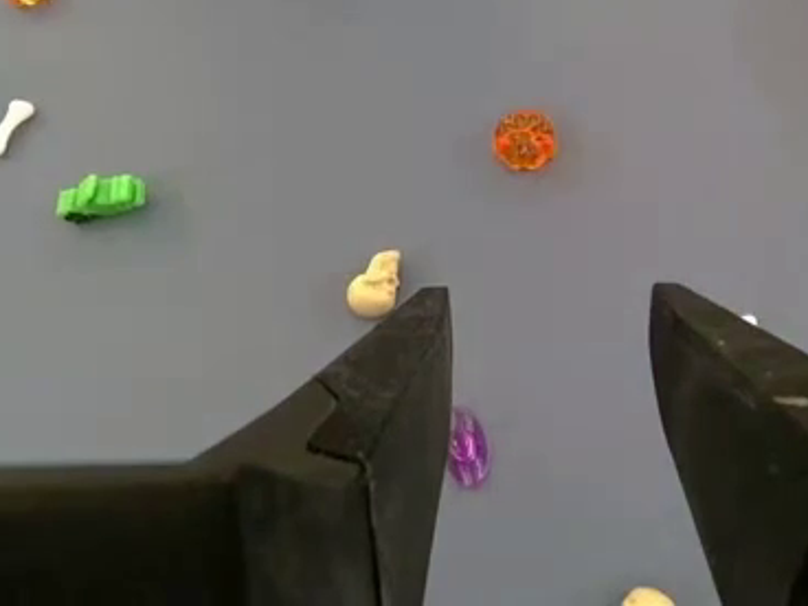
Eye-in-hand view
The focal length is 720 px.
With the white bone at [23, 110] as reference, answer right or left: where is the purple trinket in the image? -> Right
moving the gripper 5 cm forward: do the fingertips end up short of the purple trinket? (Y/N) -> Y
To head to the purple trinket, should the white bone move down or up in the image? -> Down
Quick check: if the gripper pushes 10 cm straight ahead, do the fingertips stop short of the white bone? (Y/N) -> Y
